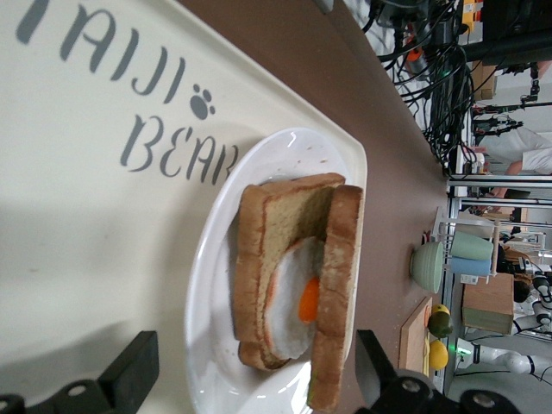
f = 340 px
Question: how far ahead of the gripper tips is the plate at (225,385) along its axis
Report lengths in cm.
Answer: 4.3 centimeters along the approach axis.

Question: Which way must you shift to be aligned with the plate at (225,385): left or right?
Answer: Left for the plate at (225,385).

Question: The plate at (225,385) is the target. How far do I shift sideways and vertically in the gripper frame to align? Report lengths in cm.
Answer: You'd move 2.4 centimeters to the left and 5.4 centimeters down.

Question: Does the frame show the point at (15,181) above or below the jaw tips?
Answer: The point at (15,181) appears above the jaw tips in the frame.

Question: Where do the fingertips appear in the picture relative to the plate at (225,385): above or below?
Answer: The fingertips appear above the plate at (225,385) in the picture.

